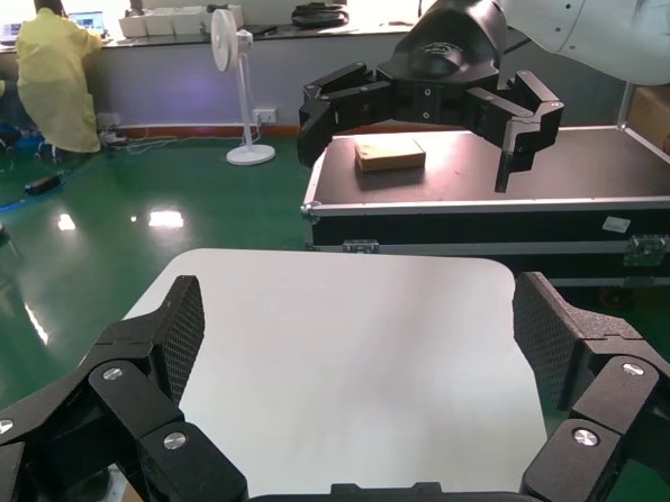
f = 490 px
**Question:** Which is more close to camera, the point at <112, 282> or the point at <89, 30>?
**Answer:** The point at <112, 282> and the point at <89, 30> differ in depth, and the closer of them is the point at <112, 282>.

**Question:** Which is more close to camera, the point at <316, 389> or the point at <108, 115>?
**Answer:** The point at <316, 389> and the point at <108, 115> differ in depth, and the closer of them is the point at <316, 389>.

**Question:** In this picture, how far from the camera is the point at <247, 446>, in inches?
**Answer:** The camera's distance to the point at <247, 446> comes out to 21.0 inches.

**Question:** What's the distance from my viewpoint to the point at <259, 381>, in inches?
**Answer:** From the lens, the point at <259, 381> is about 24.2 inches away.

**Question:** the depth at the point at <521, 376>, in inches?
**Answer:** The depth of the point at <521, 376> is 23.6 inches.

